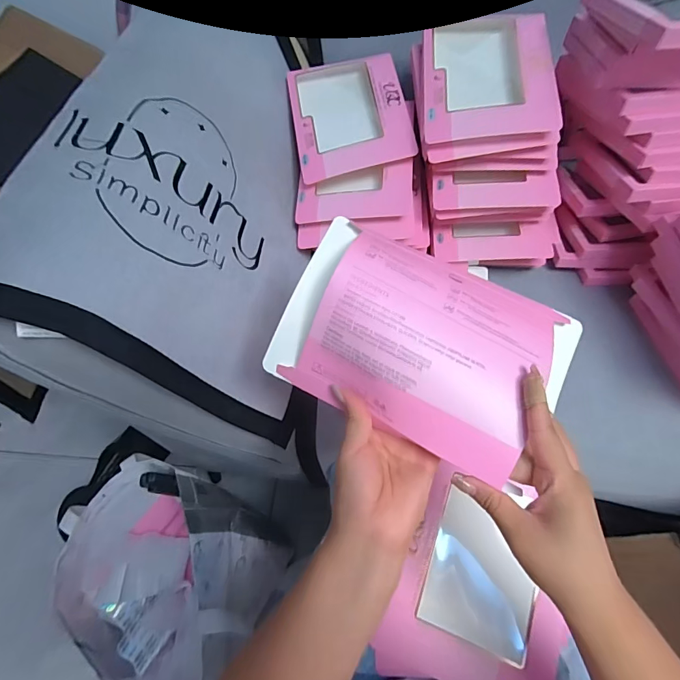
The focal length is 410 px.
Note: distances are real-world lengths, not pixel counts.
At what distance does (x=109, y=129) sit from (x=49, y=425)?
37.73 inches

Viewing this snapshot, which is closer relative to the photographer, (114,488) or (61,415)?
(114,488)

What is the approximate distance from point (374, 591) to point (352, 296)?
0.208 meters

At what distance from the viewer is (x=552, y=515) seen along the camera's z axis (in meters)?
0.266

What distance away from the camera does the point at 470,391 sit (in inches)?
11.76

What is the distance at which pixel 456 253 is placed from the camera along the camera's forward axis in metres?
0.588

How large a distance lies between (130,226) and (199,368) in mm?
143

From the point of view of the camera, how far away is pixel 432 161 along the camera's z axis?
1.743 ft

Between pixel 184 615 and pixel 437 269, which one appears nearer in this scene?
pixel 437 269

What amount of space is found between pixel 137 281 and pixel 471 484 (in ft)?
1.039

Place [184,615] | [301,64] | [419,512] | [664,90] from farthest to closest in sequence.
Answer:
[301,64]
[184,615]
[664,90]
[419,512]

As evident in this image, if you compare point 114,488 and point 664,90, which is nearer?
point 664,90

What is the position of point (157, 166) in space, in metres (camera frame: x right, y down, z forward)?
(-0.180, -0.171, 0.408)

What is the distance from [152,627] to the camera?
0.620 metres

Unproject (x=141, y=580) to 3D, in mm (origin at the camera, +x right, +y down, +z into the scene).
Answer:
(-337, 408, 701)

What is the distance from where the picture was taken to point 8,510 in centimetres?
97.6

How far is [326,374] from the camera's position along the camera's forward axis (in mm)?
332

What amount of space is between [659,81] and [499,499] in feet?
1.654

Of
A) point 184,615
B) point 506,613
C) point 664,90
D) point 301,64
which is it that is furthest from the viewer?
point 301,64

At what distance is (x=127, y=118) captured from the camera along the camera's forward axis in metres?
0.405

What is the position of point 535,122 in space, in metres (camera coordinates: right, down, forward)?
(0.239, -0.265, 0.504)

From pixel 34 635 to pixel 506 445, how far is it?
1.039 m

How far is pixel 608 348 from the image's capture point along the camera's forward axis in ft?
1.802
